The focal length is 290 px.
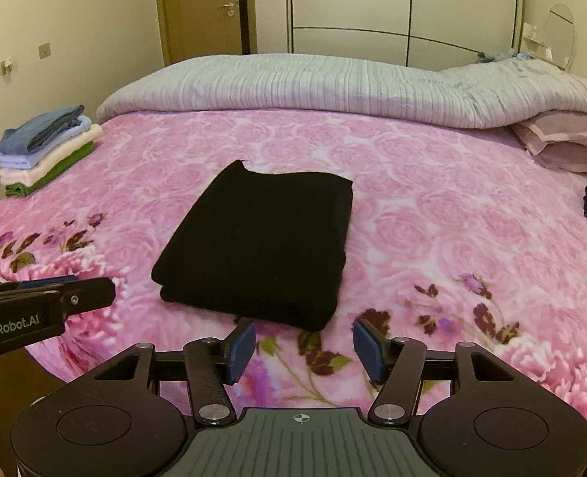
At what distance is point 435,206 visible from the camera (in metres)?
0.48

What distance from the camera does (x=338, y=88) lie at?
31.76 inches

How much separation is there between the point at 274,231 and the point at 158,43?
2.76m

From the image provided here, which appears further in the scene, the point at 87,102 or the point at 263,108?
the point at 87,102

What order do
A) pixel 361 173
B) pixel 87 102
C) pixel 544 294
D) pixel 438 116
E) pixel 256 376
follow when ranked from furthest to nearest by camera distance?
pixel 87 102, pixel 438 116, pixel 361 173, pixel 544 294, pixel 256 376

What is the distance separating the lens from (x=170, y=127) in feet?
2.73

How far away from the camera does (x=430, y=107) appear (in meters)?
0.76

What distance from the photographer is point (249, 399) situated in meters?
0.24

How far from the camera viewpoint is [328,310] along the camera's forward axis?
0.962ft

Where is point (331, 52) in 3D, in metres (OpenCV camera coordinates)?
(0.285, -1.443, 1.947)

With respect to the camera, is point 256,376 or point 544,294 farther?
point 544,294

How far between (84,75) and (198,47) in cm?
94.5

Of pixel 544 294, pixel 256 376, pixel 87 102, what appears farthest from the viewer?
pixel 87 102

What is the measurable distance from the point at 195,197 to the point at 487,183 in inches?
24.20

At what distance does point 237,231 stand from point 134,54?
100.26 inches

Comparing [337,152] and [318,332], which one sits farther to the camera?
[337,152]

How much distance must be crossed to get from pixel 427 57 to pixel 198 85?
72.07 inches

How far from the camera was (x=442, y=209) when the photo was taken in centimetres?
47.0

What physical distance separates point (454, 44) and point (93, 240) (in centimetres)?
247.6

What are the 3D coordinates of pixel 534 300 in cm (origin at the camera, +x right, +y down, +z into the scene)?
(33.2, 8.0, 29.8)

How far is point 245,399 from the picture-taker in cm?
24.3

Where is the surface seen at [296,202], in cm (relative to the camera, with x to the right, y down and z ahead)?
(0.5, -5.3, 43.2)

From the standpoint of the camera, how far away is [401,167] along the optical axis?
1.963ft
